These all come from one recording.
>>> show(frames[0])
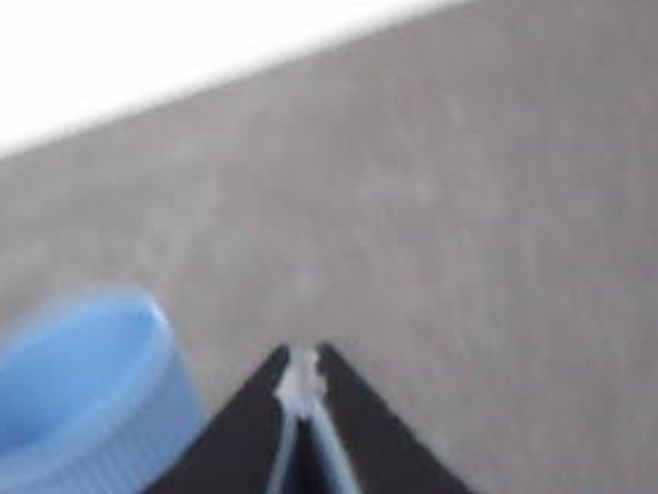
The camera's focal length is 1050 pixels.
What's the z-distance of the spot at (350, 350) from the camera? 0.475 m
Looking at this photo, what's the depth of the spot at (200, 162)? 0.713 m
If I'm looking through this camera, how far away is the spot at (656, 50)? 0.592 m
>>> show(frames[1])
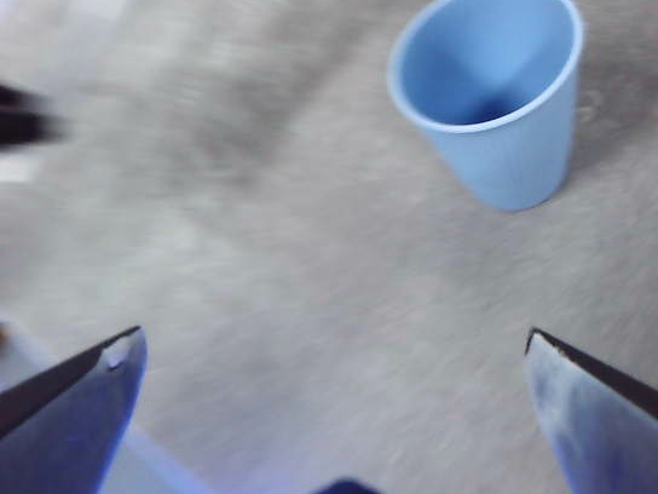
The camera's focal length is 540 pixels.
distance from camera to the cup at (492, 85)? 0.291 m
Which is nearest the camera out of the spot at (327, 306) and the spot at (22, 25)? the spot at (327, 306)
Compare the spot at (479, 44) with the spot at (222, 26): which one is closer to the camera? the spot at (479, 44)
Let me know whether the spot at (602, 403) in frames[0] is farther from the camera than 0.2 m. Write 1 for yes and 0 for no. 1
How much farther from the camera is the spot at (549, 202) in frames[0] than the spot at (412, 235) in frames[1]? 0.176 m
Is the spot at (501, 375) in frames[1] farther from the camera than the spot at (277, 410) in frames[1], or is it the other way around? the spot at (277, 410) in frames[1]
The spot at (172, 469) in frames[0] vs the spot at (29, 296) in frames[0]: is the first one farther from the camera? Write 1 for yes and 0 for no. 0
